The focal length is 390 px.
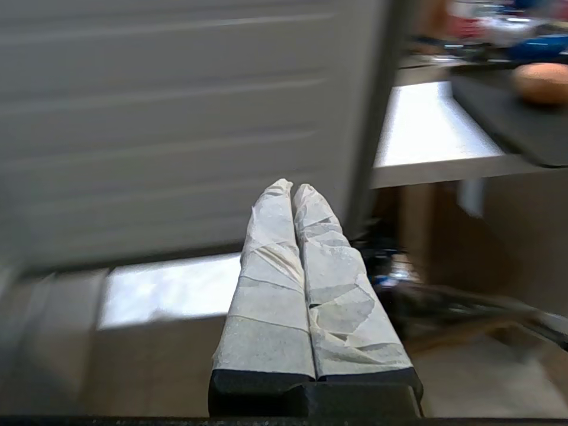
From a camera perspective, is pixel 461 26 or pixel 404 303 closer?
pixel 461 26

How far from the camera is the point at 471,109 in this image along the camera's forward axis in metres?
0.663

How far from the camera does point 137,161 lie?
0.394m

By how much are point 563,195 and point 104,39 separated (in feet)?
3.659

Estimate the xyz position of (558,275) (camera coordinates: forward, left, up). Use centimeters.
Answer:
(105.6, -71.7, -16.4)

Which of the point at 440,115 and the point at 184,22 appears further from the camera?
the point at 440,115

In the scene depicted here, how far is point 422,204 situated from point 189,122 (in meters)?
1.194

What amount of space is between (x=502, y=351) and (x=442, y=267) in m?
0.316

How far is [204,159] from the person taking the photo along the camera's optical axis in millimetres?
405

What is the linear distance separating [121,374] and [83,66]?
106.5 cm

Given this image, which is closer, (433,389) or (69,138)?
(69,138)

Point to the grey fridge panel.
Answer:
[116,118]

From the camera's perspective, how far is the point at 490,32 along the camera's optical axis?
0.804 meters

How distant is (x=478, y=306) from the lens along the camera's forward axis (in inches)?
44.60

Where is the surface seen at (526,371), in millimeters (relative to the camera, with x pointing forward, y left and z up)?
(1239, -751, -494)

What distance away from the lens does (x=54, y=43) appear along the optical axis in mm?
300

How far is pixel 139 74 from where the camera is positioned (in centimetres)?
33.4

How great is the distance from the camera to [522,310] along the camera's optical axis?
1057 mm
